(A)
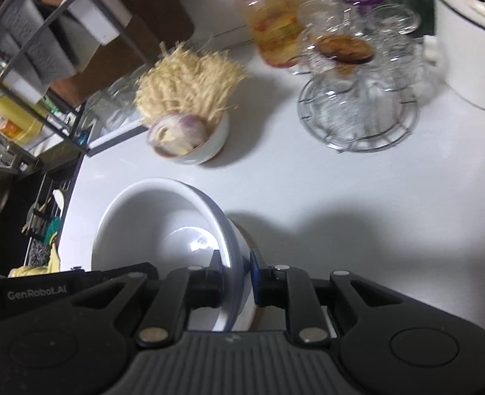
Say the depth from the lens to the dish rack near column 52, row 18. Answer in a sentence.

The distance from the camera to the dish rack near column 52, row 18 comes out to 25.6 centimeters.

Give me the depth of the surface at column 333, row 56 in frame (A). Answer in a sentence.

Seen from the camera, the surface at column 333, row 56 in frame (A) lies at a depth of 21.0 centimeters.

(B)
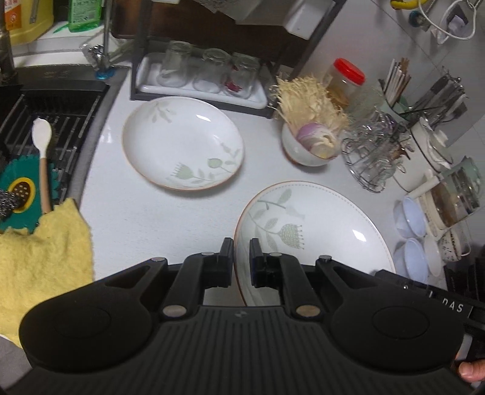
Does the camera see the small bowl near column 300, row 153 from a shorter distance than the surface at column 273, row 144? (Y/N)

Y

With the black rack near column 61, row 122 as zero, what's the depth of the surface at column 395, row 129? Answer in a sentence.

Taking the black rack near column 61, row 122 as the reference, the surface at column 395, row 129 is farther away by 10.5 centimeters.

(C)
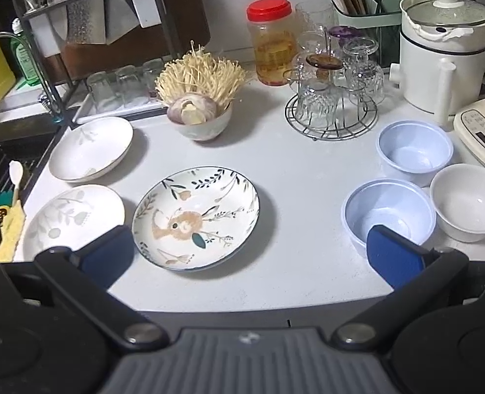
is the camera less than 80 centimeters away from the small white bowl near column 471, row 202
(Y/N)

Y

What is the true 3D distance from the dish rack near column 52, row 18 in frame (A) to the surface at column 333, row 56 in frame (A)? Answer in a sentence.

The direct distance between the dish rack near column 52, row 18 in frame (A) and the surface at column 333, row 56 in frame (A) works out to 38.0 centimeters.

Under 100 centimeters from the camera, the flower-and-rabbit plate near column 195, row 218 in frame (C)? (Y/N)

Y

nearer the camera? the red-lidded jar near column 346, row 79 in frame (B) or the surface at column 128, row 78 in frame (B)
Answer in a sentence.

Between the red-lidded jar near column 346, row 79 in frame (B) and the surface at column 128, row 78 in frame (B), the lens is nearest to the surface at column 128, row 78 in frame (B).

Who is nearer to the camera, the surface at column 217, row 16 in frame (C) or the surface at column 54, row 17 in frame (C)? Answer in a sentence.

From the camera's viewpoint, the closer of the surface at column 217, row 16 in frame (C) and the surface at column 54, row 17 in frame (C) is the surface at column 54, row 17 in frame (C).

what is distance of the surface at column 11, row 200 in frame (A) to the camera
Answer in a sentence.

The camera is separated from the surface at column 11, row 200 in frame (A) by 80.8 centimeters.

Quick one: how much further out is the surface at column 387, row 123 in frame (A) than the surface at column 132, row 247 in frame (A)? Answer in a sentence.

The distance from the camera to the surface at column 387, row 123 in frame (A) exceeds that to the surface at column 132, row 247 in frame (A) by 12.1 centimeters.

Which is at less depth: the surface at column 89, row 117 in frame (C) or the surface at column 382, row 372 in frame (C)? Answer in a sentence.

For the surface at column 89, row 117 in frame (C) versus the surface at column 382, row 372 in frame (C), closer to the camera is the surface at column 382, row 372 in frame (C).

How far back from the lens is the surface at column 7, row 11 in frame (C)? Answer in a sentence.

Relative to the camera, the surface at column 7, row 11 in frame (C) sits at a depth of 84.4 centimeters.

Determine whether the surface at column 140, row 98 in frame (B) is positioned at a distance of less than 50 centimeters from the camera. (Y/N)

Y

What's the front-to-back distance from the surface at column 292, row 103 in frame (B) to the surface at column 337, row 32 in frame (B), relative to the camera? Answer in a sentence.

Compared with the surface at column 292, row 103 in frame (B), the surface at column 337, row 32 in frame (B) is farther from the lens by 6.1 centimeters.

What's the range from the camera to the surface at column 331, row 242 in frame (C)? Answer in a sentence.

The camera is separated from the surface at column 331, row 242 in frame (C) by 45.7 centimeters.

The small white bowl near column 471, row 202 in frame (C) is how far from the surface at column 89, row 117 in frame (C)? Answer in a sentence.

From the surface at column 89, row 117 in frame (C) to the small white bowl near column 471, row 202 in frame (C) it is 74.9 centimeters.

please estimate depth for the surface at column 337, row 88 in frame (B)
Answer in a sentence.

Relative to the camera, the surface at column 337, row 88 in frame (B) sits at a depth of 48.6 centimeters.

